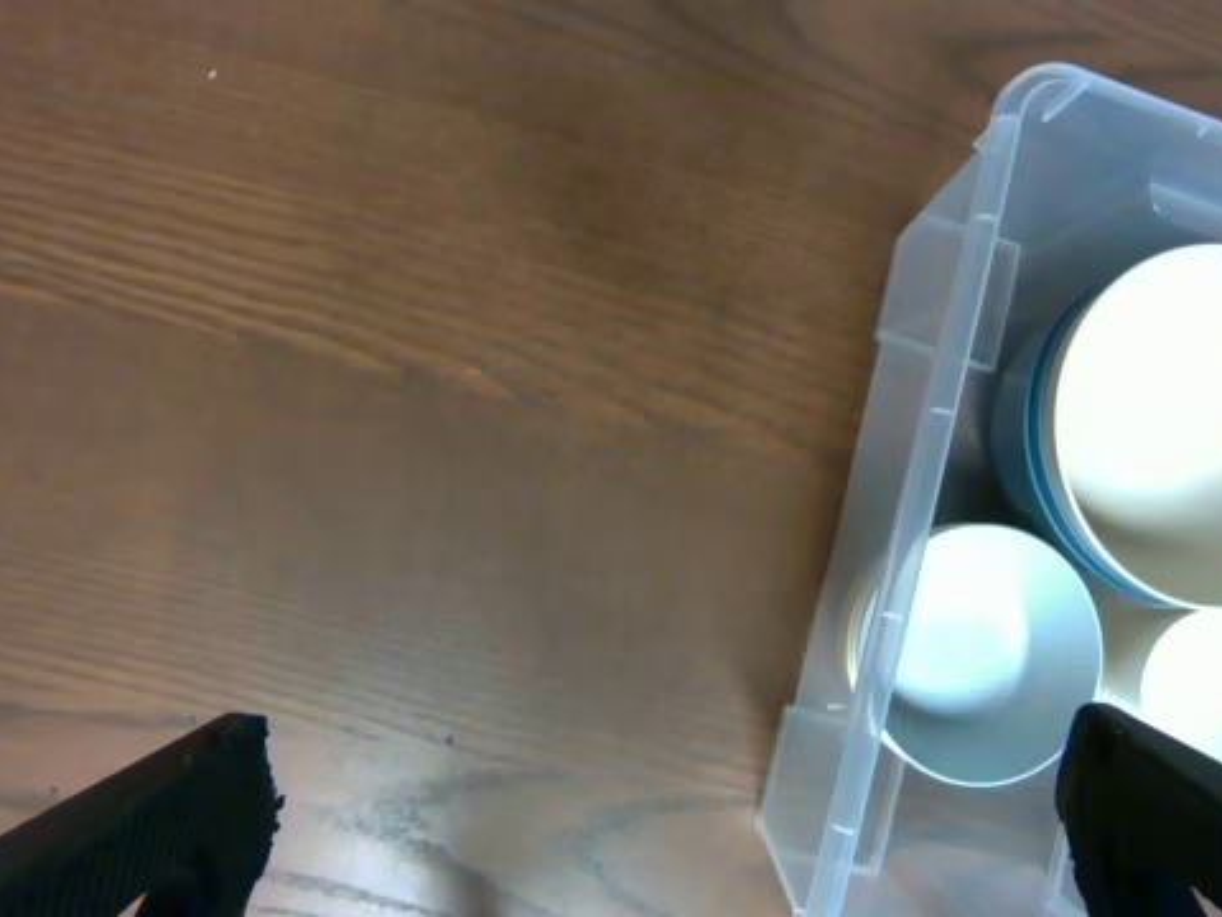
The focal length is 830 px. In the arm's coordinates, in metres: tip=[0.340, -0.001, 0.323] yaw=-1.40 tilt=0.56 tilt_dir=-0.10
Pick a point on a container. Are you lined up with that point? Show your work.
Container: pixel (1111, 177)
Where the gripper would land: (536, 577)
Offset right in the image: about 0.262 m
Offset up in the image: about 0.192 m
Image right, in the arm's axes = (cos(yaw), sin(yaw)) = (cos(-1.40), sin(-1.40)) = (0.170, -0.985)
Image up, in the arm's axes = (-sin(yaw), cos(yaw)) = (0.985, 0.170)
Move = offset right * image right + offset up * image up = 0.262 * (0.170, -0.985) + 0.192 * (0.985, 0.170) = (0.234, -0.225) m
Target = tip + move = (0.340, -0.001) + (0.234, -0.225) = (0.574, -0.226) m
Distance to move = sqrt(0.234^2 + (-0.225)^2) = 0.325 m
Lined up (within 0.02 m)? 0.325 >= 0.02, so no
